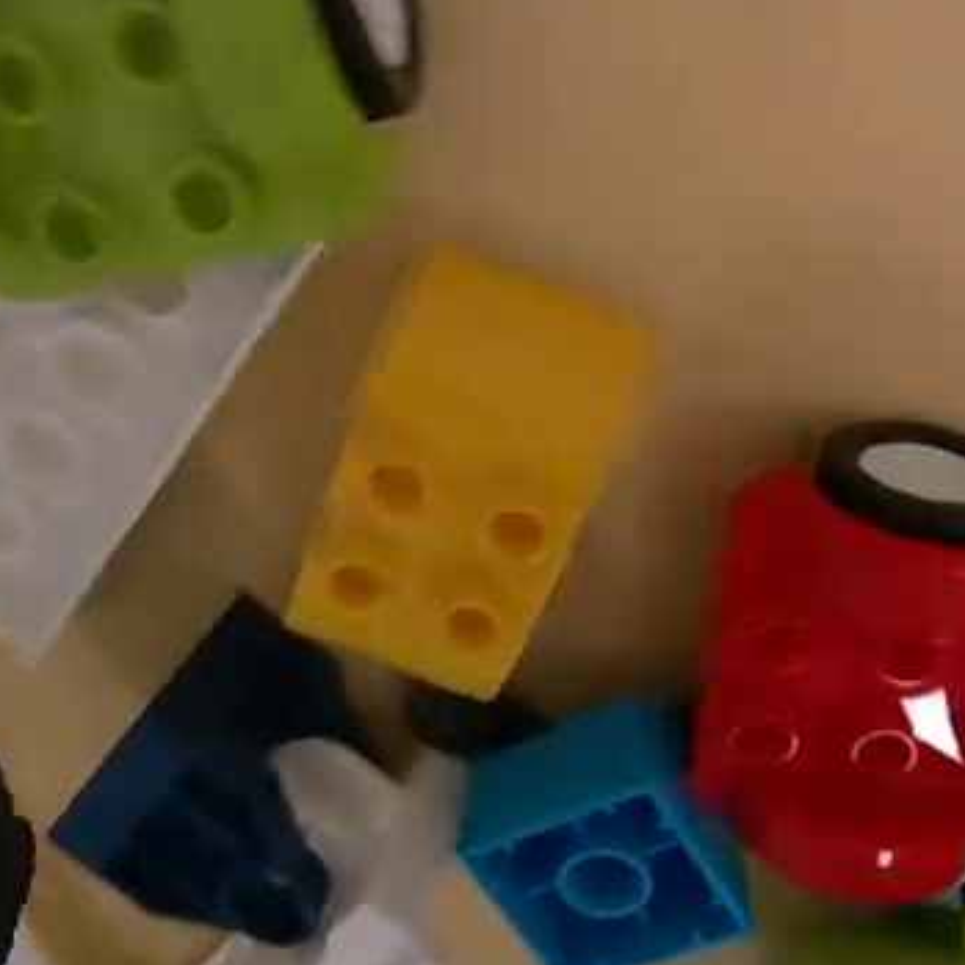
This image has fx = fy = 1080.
Would someone who claims the white studded block at pixel (73, 432) lies right of the image centre be mistaken? yes
After mirroring the image left-to-right, on which side of the gripper, right or left, would the white studded block at pixel (73, 432) sit? right
If a crop mistakenly cut the dark blue block at pixel (211, 781) out of the photo, which half was kept, right or left? right
If I want to set a napkin beside the short yellow plastic block at pixel (479, 449) on the side facing the dark blue block at pixel (211, 781), which side of the short yellow plastic block at pixel (479, 449) is that in the image, left or right? left
